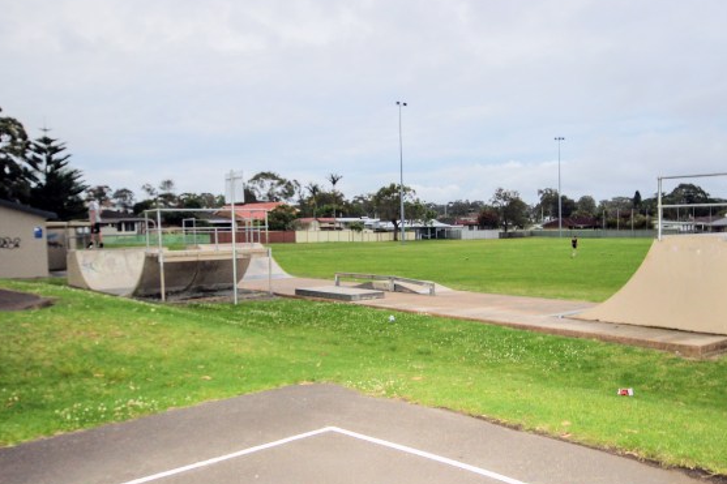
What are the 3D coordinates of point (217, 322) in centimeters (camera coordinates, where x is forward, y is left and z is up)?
(1509, 331, -186)

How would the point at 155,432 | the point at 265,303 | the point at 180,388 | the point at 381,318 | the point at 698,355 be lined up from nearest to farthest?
the point at 155,432 → the point at 180,388 → the point at 698,355 → the point at 381,318 → the point at 265,303

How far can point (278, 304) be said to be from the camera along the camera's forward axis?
18795 mm

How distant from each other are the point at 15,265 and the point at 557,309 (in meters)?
25.3

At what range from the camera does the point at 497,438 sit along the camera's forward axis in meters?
6.51

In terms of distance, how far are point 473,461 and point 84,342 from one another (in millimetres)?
6980

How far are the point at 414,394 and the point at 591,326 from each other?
6791 millimetres

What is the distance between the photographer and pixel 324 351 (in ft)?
40.5

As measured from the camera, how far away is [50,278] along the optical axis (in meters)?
29.8

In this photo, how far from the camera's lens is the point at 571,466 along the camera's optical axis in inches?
227

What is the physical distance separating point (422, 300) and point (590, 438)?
1241 cm

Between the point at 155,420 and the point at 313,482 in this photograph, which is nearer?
the point at 313,482

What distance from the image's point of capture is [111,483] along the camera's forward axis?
5.63 metres

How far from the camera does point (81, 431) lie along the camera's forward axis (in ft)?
23.5

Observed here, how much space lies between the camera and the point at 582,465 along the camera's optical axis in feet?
19.0

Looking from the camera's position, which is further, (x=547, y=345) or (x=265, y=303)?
(x=265, y=303)

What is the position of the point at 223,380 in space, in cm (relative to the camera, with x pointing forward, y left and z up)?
(930, 195, -195)

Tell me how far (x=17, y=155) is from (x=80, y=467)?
59109 mm

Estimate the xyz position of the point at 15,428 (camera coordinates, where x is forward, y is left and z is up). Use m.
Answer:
(7.14, 3.69, -1.99)

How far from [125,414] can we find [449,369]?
506 centimetres

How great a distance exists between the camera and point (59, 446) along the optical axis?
665 cm

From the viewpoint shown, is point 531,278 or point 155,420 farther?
point 531,278

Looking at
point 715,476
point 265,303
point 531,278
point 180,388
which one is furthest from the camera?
point 531,278
